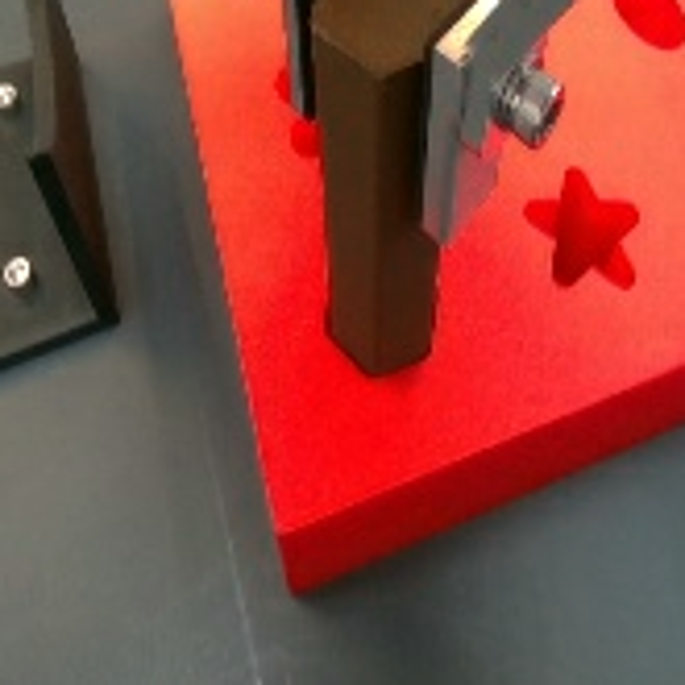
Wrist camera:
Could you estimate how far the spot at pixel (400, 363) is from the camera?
Approx. 18.2 cm

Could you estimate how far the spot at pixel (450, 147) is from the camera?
Approx. 12.3 cm

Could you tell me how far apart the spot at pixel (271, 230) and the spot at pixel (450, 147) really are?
Approx. 9.3 cm

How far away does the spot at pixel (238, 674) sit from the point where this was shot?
Approx. 20.4 cm

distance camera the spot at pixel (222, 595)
Approx. 21.3 cm

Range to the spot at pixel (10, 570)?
Approx. 21.6 cm

